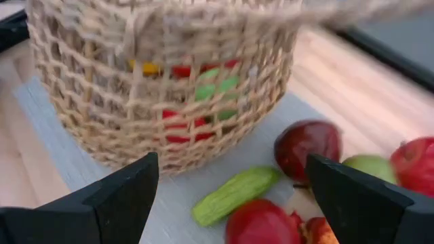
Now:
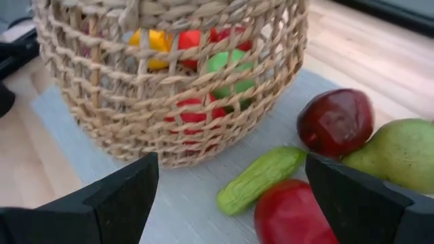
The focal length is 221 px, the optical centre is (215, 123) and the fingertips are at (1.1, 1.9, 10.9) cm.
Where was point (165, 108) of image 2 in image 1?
[152, 129]
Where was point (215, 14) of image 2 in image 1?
[207, 54]
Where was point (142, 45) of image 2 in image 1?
[135, 75]
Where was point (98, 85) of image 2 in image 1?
[89, 101]
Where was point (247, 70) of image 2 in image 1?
[231, 102]
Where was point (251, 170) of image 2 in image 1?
[228, 186]
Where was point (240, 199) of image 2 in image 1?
[215, 212]
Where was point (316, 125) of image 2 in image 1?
[290, 151]
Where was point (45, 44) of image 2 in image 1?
[37, 51]
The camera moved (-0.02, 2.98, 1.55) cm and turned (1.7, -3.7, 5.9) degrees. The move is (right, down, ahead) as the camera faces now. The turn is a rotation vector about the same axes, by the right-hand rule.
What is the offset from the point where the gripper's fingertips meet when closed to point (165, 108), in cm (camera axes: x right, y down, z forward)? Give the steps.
In image 1: (152, 129)
Lens distortion: small
With the camera's turn undone = (152, 129) rotated by (-1.7, 3.7, -5.9) degrees = (168, 141)
Parallax in y = 141 - 108 = 33 px
Pixels from centre = 141 - 123 = 18 px
Depth = (focal length · move down - pixels from centre · move ahead) / parallax = (221 · 2.98 - 18 · 1.55) / 33 = (658.58 - 27.9) / 33 = 630.68 / 33 = 19.1 cm
Right of the camera = (x - centre x) · depth / focal length = (165 - 215) · 19.1 / 221 = -4.3 cm
Down from the camera = (y - centre y) · depth / focal length = (108 - 123) · 19.1 / 221 = -1.3 cm
Offset = (right, down, depth) - fingertips = (-4.3, -1.3, 19.1) - (1.1, 1.9, 10.9) = (-5.4, -3.2, 8.2) cm
Is that point where the fingertips would close? no
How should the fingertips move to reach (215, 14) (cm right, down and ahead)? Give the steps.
In image 1: (207, 54)
Lens distortion: small
With the camera's turn undone = (207, 54) rotated by (-1.7, 3.7, -5.9) degrees = (215, 62)
Parallax in y = 62 - 14 = 48 px
Pixels from centre = 62 - 123 = -61 px
Depth = (focal length · move down - pixels from centre · move ahead) / parallax = (221 · 2.98 - (-61) · 1.55) / 48 = (658.58 - (-94.55)) / 48 = 753.13 / 48 = 15.7 cm
Right of the camera = (x - centre x) · depth / focal length = (215 - 215) · 15.7 / 221 = 0.0 cm
Down from the camera = (y - centre y) · depth / focal length = (14 - 123) · 15.7 / 221 = -7.7 cm
Offset = (right, down, depth) - fingertips = (0.0, -7.7, 15.7) - (1.1, 1.9, 10.9) = (-1.1, -9.6, 4.8) cm
Is that point where the fingertips would close? no
